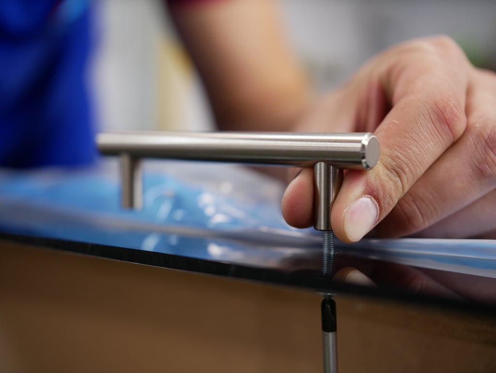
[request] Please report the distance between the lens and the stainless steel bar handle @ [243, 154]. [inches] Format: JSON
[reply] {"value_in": 11.0}
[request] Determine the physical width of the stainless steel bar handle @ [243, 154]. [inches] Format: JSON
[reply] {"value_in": 0.4}
